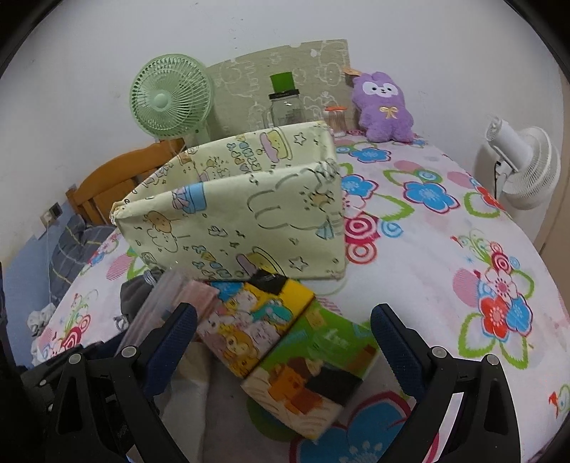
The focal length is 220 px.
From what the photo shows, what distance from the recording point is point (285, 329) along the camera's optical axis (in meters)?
0.13

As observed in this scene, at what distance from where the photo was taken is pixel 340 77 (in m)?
0.46

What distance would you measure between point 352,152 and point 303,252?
324 millimetres

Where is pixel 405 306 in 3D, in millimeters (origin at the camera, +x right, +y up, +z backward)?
(90, -46, -139)

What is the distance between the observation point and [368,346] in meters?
0.10

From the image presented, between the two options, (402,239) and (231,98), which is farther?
(231,98)

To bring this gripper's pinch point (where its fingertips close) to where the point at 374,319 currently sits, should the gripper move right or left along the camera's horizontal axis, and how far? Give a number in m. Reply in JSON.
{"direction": "right", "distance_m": 0.047}

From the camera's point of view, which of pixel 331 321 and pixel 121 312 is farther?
pixel 121 312

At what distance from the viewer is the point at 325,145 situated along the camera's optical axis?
0.14 meters

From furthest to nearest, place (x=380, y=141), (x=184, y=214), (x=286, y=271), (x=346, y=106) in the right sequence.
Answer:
(x=346, y=106), (x=380, y=141), (x=286, y=271), (x=184, y=214)

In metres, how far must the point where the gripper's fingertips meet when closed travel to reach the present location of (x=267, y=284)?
0.03

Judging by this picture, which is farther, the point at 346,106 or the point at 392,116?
the point at 346,106

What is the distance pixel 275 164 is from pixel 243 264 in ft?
0.47

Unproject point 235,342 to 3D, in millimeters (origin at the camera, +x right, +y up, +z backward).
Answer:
(-30, -61, -125)

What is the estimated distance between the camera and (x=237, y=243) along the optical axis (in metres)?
0.16

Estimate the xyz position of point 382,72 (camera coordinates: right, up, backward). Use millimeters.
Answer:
(264, 457, -406)

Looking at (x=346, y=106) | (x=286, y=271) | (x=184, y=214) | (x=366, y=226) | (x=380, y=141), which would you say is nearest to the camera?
(x=184, y=214)

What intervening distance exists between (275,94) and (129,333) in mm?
492

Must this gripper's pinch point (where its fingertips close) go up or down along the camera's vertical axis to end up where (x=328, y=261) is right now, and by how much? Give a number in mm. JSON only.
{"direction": "up", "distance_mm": 24}

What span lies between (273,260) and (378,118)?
43.4cm

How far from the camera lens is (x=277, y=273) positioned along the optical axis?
0.573 feet

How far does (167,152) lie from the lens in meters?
0.62

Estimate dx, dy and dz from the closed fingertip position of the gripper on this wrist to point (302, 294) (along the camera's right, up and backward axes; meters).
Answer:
(0.011, 0.003, -0.013)

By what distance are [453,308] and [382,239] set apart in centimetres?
9.6

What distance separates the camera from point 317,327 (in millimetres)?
120

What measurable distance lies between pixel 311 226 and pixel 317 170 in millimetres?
37

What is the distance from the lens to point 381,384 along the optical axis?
10.3 cm
